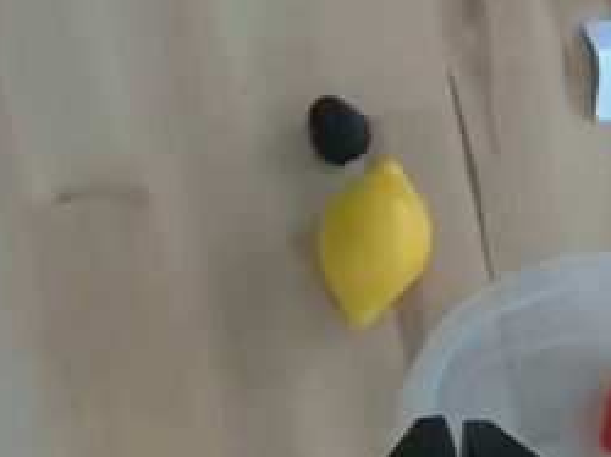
**To reach the yellow lemon in this image, which way should the dark round berry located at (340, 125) go vertically?**
down

**Is the 0.02 m opening of the gripper too small for the yellow lemon?**
yes

